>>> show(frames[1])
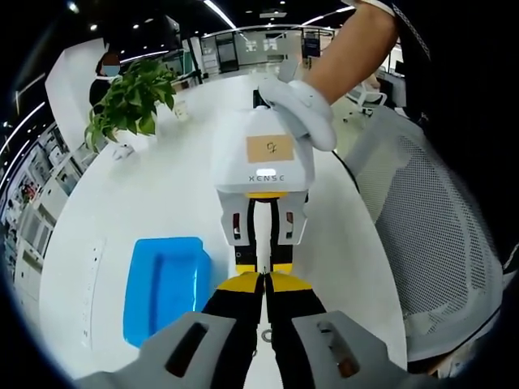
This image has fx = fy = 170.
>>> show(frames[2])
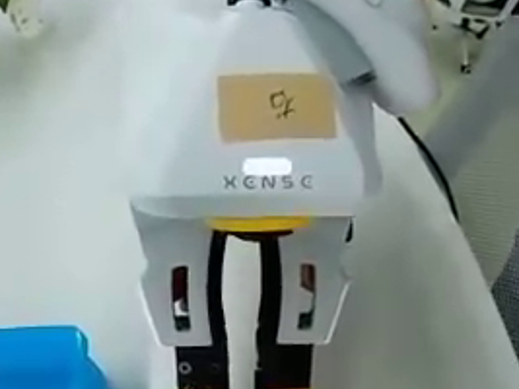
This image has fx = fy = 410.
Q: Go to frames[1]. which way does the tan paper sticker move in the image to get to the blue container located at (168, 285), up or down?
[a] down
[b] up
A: a
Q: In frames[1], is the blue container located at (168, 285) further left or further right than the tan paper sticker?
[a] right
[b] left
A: b
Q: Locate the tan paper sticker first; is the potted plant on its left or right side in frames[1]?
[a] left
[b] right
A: a
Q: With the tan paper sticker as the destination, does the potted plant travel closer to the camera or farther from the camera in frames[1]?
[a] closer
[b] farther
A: a
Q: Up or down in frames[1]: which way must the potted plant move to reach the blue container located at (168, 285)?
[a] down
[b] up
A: a
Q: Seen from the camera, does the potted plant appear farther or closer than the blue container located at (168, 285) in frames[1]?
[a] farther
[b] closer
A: a
